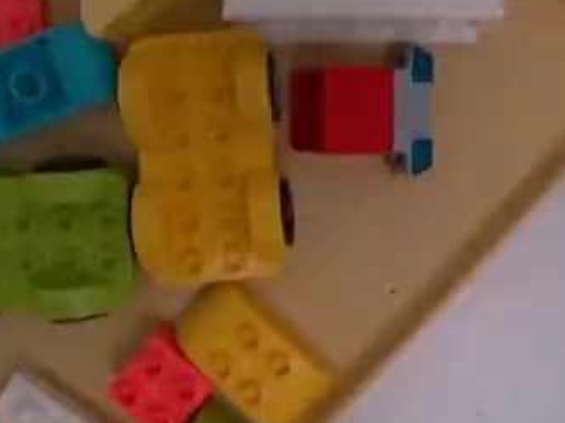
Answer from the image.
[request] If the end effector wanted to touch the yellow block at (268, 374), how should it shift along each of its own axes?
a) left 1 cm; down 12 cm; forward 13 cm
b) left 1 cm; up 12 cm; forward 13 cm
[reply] a)
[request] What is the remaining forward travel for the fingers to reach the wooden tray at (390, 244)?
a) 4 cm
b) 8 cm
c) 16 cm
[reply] c)
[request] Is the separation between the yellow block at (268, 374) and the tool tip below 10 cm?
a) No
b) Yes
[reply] a)
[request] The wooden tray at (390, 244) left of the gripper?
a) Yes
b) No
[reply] b)
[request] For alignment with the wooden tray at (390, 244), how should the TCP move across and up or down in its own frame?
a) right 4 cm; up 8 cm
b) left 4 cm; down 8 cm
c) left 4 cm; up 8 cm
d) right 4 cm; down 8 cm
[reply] d)
